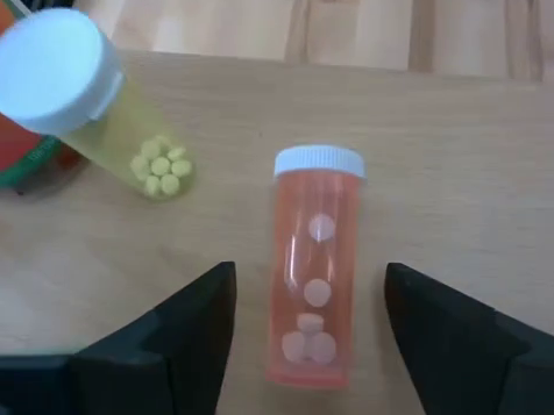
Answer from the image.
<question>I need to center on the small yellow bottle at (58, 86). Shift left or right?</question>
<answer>left</answer>
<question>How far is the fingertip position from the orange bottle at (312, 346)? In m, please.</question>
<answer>approx. 0.019 meters</answer>
